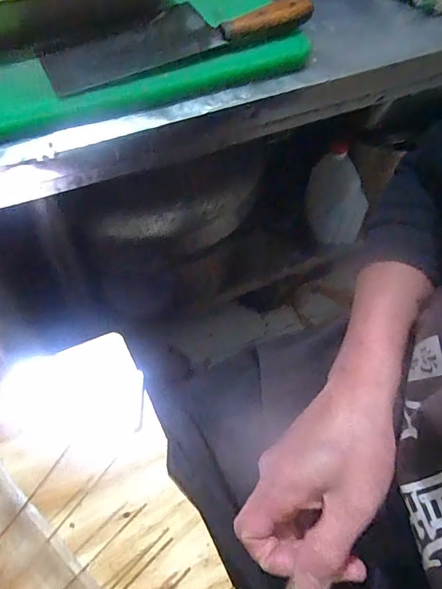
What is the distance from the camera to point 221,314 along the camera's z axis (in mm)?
1180

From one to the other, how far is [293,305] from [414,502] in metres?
0.97

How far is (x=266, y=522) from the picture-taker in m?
0.28

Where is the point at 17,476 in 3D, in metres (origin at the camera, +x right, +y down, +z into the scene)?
(-0.243, 0.216, 0.478)

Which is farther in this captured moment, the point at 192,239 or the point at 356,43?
the point at 192,239

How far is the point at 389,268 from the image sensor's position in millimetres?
361

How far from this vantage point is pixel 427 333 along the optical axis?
0.960 feet

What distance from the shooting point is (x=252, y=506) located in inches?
11.45

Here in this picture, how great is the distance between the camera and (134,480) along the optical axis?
1.659ft

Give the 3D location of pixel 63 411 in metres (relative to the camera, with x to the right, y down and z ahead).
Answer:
(-0.209, 0.153, 0.531)

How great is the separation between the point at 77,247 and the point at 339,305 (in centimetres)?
81.4

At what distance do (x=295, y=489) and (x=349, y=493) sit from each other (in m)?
0.03

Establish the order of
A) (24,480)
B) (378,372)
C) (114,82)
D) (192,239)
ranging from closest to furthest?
(378,372), (114,82), (24,480), (192,239)

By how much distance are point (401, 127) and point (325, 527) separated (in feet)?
2.86

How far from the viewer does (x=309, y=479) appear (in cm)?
27.8

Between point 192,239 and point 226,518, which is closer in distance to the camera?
point 226,518

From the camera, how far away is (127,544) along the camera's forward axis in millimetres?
468

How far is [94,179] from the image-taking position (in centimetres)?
47.2

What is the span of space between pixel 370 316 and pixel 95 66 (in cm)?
36.9

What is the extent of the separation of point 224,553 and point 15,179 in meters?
0.47

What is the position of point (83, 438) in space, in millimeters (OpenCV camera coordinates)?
(-178, 183, 520)

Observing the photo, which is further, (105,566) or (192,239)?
(192,239)

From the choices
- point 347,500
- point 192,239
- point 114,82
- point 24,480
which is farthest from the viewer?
point 192,239
